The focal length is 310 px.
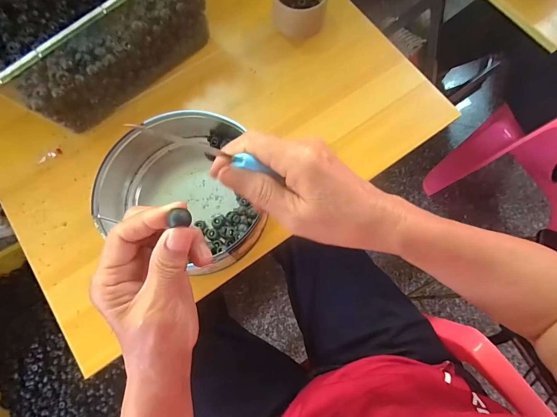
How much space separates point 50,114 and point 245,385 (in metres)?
0.466

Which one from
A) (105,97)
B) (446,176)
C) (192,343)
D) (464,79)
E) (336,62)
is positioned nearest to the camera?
(192,343)

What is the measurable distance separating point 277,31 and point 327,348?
504 millimetres

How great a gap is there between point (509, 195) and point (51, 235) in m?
1.155

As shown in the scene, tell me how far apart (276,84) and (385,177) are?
632 mm

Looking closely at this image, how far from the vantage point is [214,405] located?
44.7cm

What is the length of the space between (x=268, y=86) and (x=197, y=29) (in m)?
0.127

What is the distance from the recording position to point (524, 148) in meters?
0.618

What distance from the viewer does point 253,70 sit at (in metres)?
0.471

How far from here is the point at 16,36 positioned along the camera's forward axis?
419 millimetres

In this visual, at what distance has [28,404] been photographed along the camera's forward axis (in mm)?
637

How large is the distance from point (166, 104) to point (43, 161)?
0.184 meters

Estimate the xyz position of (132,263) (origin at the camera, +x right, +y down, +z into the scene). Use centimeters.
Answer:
(-10.2, 3.9, 21.6)

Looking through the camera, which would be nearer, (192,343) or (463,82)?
(192,343)

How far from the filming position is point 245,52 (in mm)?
476

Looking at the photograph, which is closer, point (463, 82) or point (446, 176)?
point (446, 176)

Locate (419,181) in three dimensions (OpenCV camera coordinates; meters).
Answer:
(0.439, -0.084, 0.966)

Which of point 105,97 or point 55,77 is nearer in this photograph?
point 55,77

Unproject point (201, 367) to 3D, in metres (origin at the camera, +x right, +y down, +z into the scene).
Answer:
(-0.115, 0.237, 0.463)

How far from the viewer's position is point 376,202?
224mm

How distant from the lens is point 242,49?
478mm

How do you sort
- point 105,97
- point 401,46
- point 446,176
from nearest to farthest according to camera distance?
point 105,97
point 446,176
point 401,46

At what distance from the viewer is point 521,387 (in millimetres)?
386
